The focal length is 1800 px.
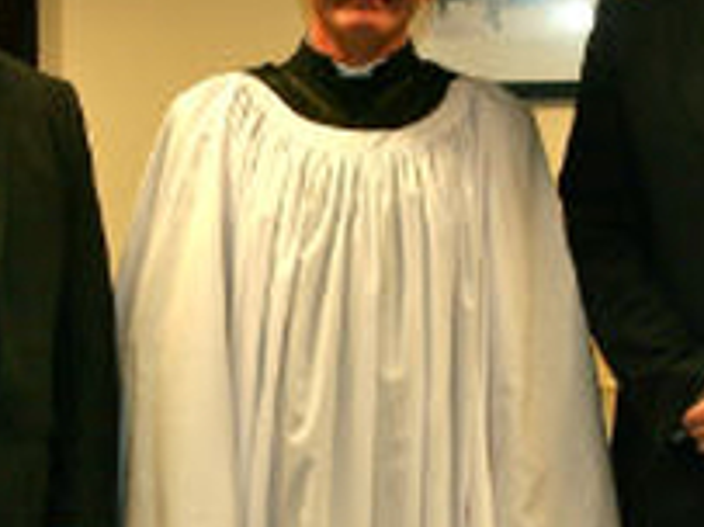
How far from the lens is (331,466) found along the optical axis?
95.2 inches

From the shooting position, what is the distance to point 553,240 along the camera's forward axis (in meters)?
2.53

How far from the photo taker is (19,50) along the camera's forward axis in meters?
4.99

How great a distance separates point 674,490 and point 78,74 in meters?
2.70

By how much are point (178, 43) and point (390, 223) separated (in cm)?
231

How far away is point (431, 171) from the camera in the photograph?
249 cm

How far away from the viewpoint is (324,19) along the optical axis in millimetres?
2512

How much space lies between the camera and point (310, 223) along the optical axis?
2.45 meters

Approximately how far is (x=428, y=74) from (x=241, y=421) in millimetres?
564

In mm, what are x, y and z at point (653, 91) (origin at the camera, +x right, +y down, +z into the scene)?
(400, -227, 2408)

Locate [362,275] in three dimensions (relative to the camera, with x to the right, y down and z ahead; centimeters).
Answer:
(1, 2, 242)

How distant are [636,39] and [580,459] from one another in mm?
575

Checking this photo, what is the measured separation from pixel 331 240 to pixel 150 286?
0.86ft

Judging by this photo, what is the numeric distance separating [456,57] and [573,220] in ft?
6.80

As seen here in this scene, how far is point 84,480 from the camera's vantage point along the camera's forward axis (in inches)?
89.3

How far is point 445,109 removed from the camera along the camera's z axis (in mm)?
2546

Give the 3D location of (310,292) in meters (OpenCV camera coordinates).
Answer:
(-0.06, 0.04, 2.44)

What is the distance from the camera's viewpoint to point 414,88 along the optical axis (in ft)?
8.34
